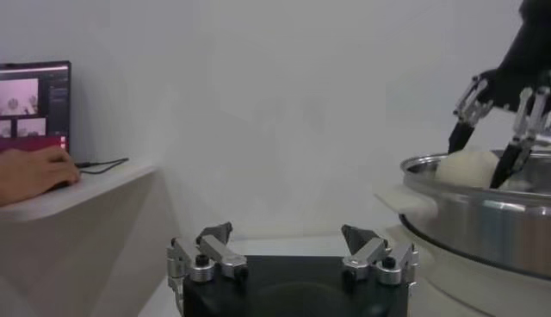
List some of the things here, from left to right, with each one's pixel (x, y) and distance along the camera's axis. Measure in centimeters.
1. black laptop: [35, 97], 64.2 cm
2. white electric cooker: [488, 251], 27.4 cm
3. metal steamer pot: [510, 230], 25.8 cm

